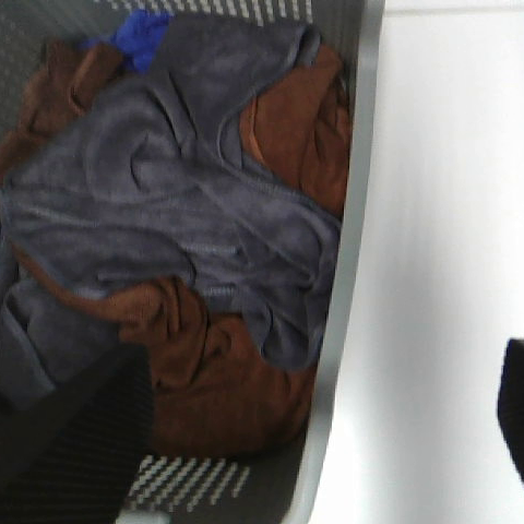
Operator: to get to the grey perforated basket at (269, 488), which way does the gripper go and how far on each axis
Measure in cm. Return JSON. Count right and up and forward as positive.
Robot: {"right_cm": -3.0, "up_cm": -17.6, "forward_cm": 14.3}
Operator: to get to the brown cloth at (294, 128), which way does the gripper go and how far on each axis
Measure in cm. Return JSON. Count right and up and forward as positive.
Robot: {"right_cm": -1.8, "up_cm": 0.8, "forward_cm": 29.3}
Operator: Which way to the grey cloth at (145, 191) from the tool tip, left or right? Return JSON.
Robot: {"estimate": "left"}
